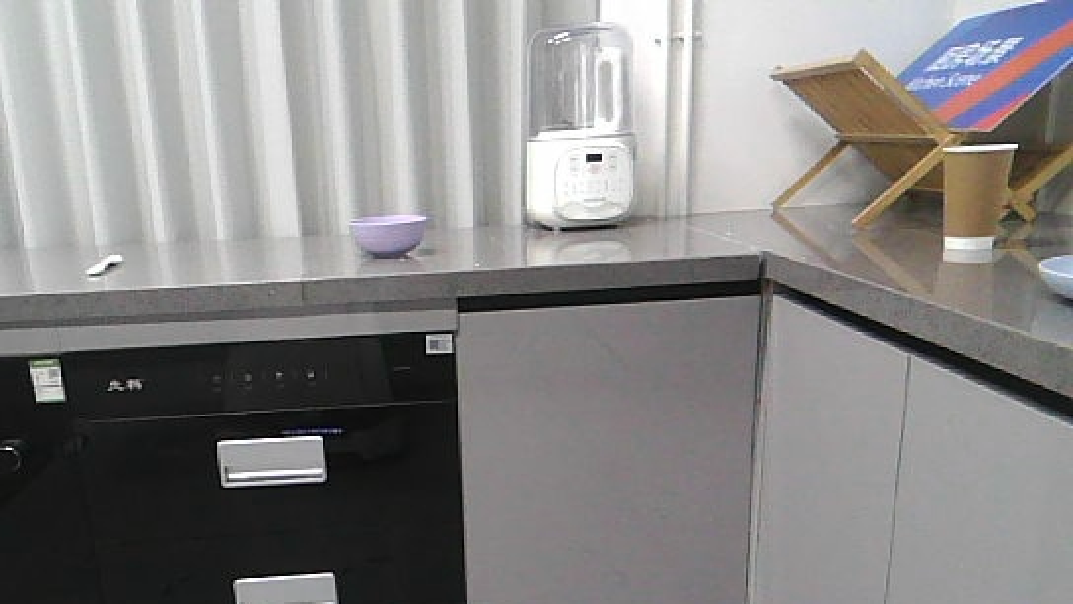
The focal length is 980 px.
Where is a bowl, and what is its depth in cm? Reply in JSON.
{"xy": [387, 235], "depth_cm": 156.8}
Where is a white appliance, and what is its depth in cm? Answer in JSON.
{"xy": [578, 129], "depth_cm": 184.8}
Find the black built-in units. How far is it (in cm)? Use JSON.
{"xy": [267, 514], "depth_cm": 154.2}
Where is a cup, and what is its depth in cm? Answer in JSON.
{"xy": [975, 198], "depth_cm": 128.2}
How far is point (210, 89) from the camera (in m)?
1.92
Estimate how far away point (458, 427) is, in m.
1.51
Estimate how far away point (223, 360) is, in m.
1.46
